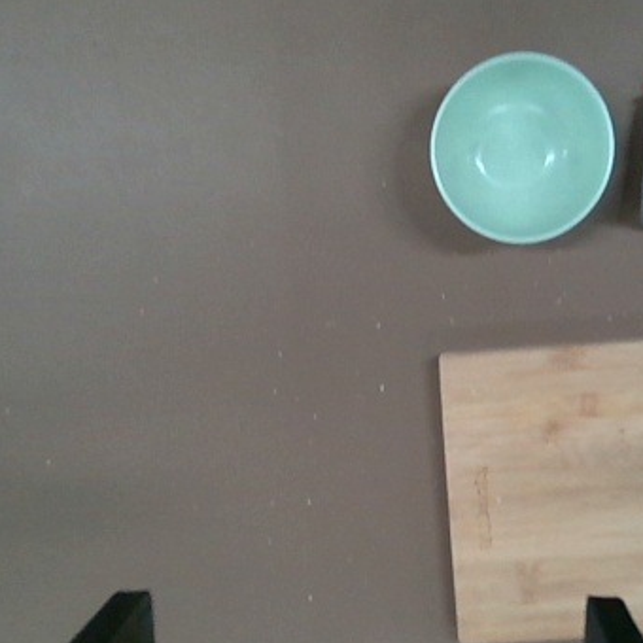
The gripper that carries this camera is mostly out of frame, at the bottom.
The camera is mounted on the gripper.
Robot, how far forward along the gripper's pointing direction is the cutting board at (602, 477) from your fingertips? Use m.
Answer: About 0.386 m
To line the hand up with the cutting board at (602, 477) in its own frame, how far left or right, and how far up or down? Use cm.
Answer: Right by 15.0 cm, down by 8.5 cm
